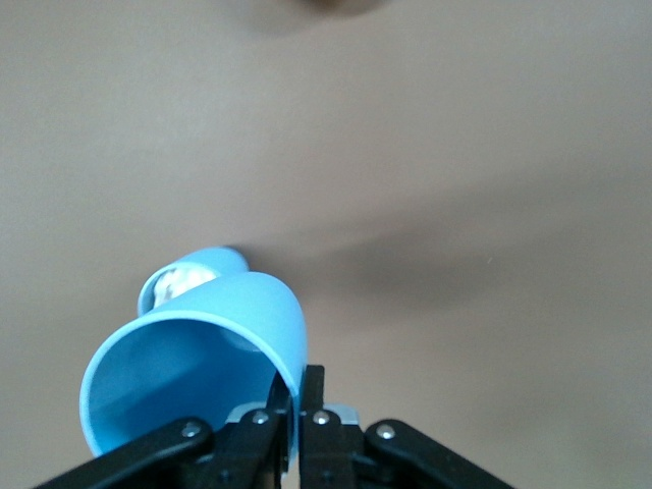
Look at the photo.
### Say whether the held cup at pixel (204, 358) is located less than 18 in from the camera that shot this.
yes

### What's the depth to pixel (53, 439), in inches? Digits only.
17.8

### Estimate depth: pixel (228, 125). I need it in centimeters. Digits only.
37.3

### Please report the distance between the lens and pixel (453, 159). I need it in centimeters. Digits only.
38.1

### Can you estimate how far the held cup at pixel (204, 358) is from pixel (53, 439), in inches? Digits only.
15.1

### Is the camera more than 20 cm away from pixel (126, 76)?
yes

